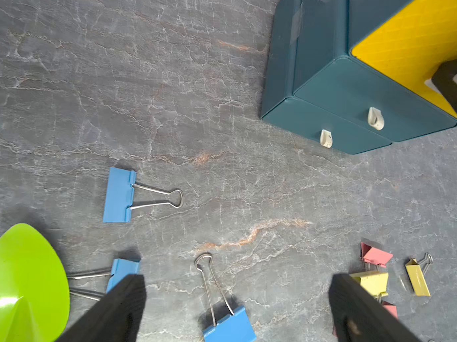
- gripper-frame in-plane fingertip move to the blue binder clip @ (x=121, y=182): left 11.5 centimetres; down 3.6 centimetres
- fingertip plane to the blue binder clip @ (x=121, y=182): 13.3 centimetres
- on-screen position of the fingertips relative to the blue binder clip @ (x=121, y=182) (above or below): below
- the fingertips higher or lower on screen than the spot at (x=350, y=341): higher
